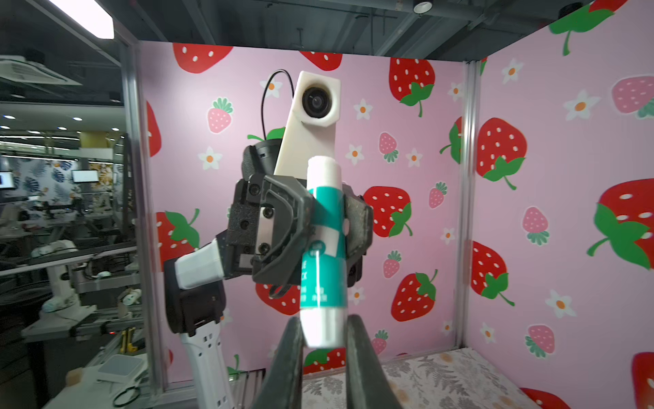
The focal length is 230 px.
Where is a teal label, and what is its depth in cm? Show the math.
Pixel: (323, 291)
Opposite edges: (323, 186), (323, 306)
Size in the image = 306 - 186 = 120 px
True size ≈ 5.3 cm
Distance = focal length × true size / size in the image = 230 × 5.3 / 120 = 10.2 cm
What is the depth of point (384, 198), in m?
0.75
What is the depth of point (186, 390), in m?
0.64
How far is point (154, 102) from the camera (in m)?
0.60
